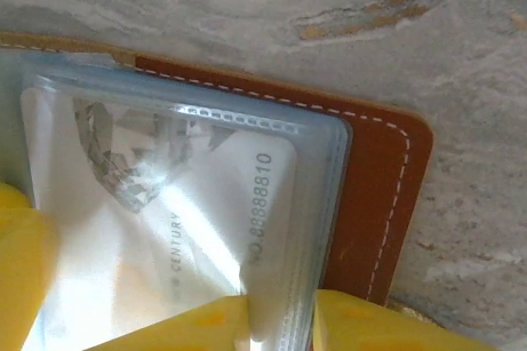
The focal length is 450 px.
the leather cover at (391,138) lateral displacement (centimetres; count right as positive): 1.9
